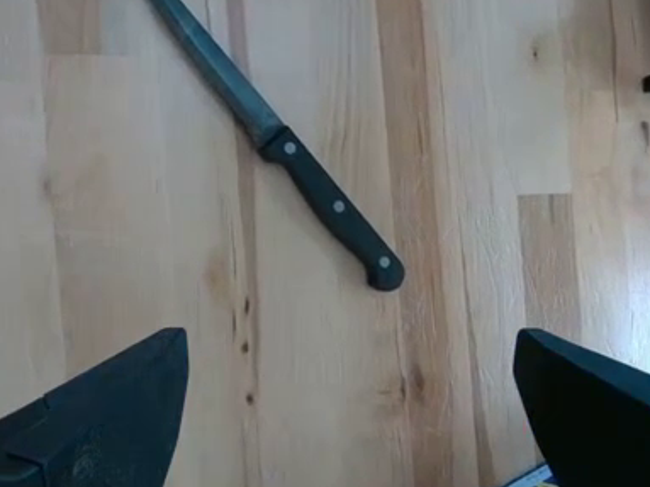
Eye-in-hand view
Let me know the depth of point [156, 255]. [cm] approximately 26.6 cm
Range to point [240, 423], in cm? approximately 27.8 cm
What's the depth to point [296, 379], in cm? approximately 29.0 cm
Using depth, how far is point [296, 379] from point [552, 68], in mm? approximately 254 mm
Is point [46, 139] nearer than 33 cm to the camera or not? yes
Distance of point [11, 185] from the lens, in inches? approximately 9.6 in
